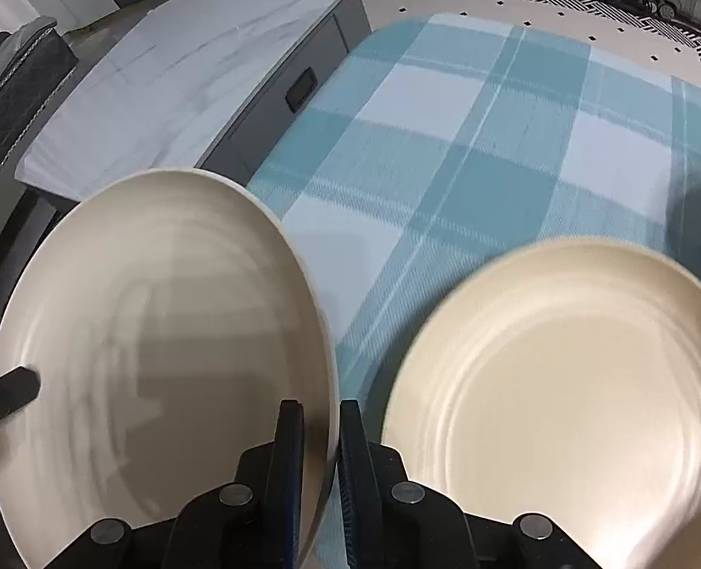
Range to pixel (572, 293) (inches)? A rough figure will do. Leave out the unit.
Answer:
8
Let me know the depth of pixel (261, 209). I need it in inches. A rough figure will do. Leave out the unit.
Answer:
6
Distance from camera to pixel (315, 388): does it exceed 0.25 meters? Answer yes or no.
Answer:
no
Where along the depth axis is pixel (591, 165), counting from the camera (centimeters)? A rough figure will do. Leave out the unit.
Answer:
23
